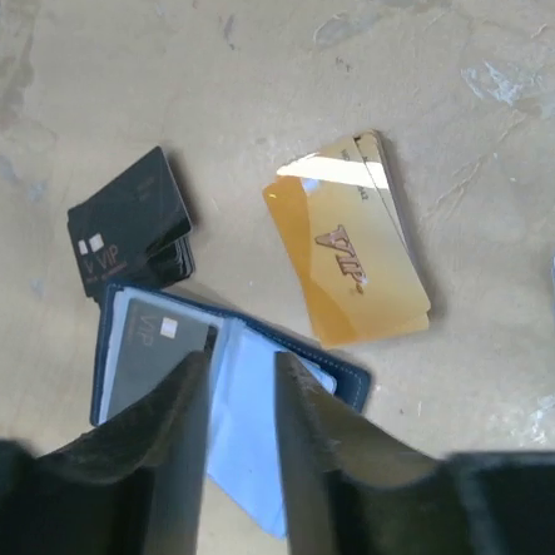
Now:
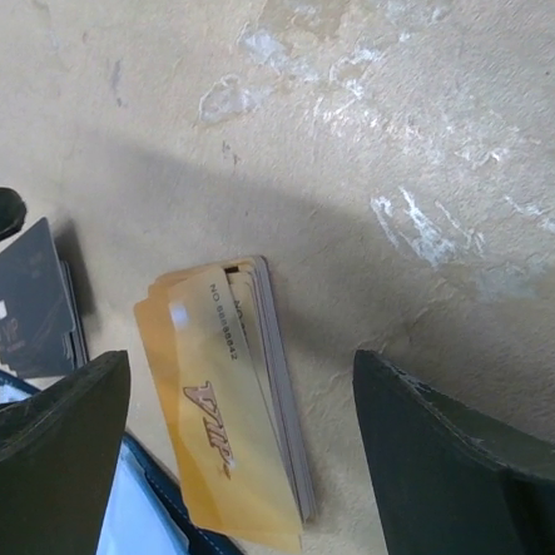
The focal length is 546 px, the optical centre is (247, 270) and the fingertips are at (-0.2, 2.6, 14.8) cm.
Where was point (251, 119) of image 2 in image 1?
[361, 38]
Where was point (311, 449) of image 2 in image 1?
[423, 257]
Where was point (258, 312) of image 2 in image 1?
[381, 163]
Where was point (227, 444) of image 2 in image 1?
[359, 267]
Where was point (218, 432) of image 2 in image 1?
[351, 261]
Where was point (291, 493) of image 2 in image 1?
[420, 282]
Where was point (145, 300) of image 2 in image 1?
[275, 182]
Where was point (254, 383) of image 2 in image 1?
[384, 212]
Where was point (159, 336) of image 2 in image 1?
[291, 205]
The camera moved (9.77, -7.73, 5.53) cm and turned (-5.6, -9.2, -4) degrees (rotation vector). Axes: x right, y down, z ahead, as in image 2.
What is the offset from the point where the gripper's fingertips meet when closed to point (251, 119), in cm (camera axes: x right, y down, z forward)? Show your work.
Same point in image 1: (361, 38)
Lens distortion: small
Corrected for the turn = (361, 38) rotated by (5.6, 9.2, 4) degrees = (485, -30)
Shift in x = 485 - 251 = 234 px
Pixels from centre = 485 - 247 = 238 px
Depth = (focal length * move right - pixels from centre * move ahead) / shift = (546 * 9.77 - 238 * 5.53) / 234 = (5334.42 - 1316.14) / 234 = 4018.28 / 234 = 17.2 cm
Right of the camera = (x - centre x) * depth / focal length = (251 - 247) * 17.2 / 546 = 0.1 cm
Down from the camera = (y - centre y) * depth / focal length = (119 - 270) * 17.2 / 546 = -4.8 cm
Offset = (right, down, depth) - fingertips = (0.1, -4.8, 17.2) - (-0.2, 2.6, 14.8) = (0.3, -7.4, 2.4) cm
Is that point where the fingertips would close? no
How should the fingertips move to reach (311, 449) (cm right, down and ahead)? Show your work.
Same point in image 1: (423, 257)
Lens distortion: small
Corrected for the turn = (423, 257) rotated by (5.6, 9.2, 4) degrees = (530, 217)
Shift in y = 217 - 449 = -232 px
Pixels from centre = 217 - 270 = -53 px
Depth = (focal length * move down - pixels from centre * move ahead) / shift = (546 * (-7.73) - (-53) * 5.53) / (-232) = (-4220.58 - (-293.09)) / (-232) = -3927.49 / (-232) = 16.9 cm
Right of the camera = (x - centre x) * depth / focal length = (311 - 247) * 16.9 / 546 = 2.0 cm
Down from the camera = (y - centre y) * depth / focal length = (449 - 270) * 16.9 / 546 = 5.5 cm
Offset = (right, down, depth) - fingertips = (2.0, 5.5, 16.9) - (-0.2, 2.6, 14.8) = (2.2, 2.9, 2.1) cm
Is that point where the fingertips would close? no
